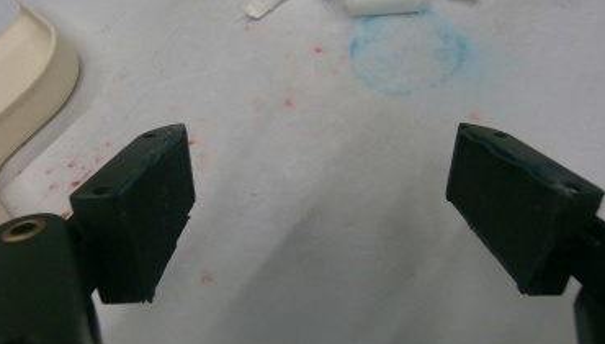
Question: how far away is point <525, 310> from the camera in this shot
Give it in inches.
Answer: 3.9

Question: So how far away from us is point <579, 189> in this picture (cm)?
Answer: 6.5

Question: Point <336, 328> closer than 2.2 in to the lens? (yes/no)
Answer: no

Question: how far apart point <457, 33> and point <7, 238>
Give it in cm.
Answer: 15.7

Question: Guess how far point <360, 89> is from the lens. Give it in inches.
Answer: 5.6

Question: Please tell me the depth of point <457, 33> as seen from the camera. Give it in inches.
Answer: 5.6

